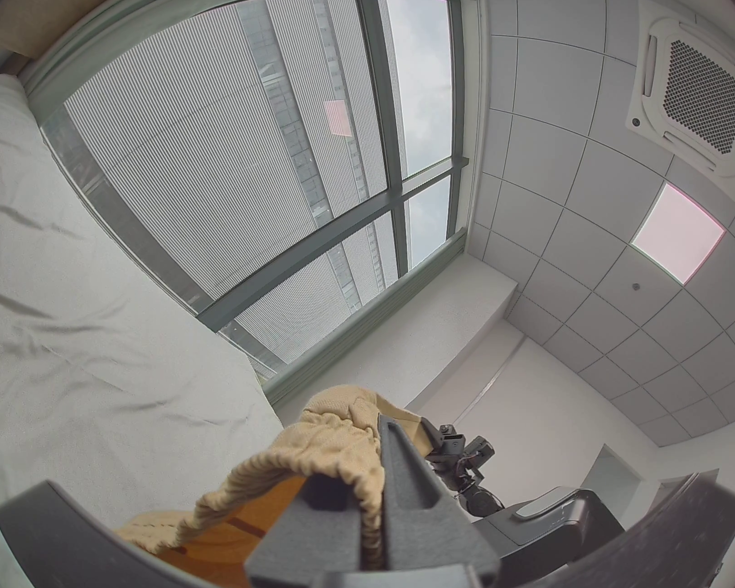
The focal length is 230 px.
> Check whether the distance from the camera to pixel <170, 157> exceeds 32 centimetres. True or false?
True
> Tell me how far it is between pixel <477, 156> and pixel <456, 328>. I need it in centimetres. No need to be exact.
166
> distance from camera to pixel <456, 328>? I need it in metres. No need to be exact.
2.26
